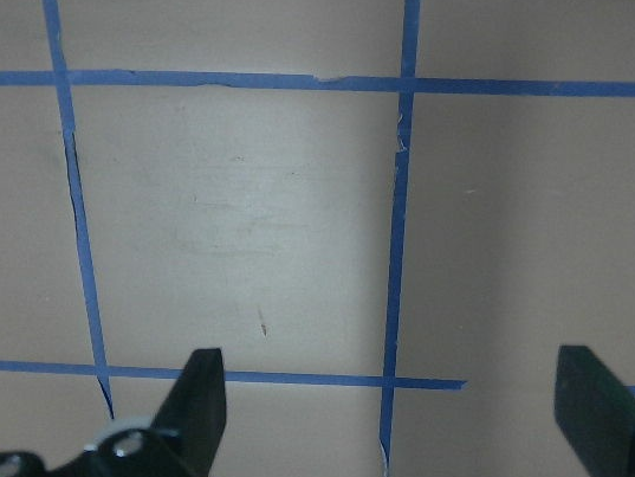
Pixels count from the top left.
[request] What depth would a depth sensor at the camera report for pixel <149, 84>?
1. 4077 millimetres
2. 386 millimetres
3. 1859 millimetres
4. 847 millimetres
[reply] 2
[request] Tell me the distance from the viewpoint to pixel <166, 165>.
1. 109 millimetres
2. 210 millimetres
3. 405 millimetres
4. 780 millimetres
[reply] 3
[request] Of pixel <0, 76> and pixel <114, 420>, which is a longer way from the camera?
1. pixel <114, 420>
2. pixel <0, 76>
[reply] 1
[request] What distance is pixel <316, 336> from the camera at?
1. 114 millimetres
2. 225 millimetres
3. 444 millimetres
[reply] 3
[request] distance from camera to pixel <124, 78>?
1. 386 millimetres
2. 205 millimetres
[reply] 1
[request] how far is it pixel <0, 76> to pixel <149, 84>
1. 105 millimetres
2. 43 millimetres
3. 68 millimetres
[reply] 1
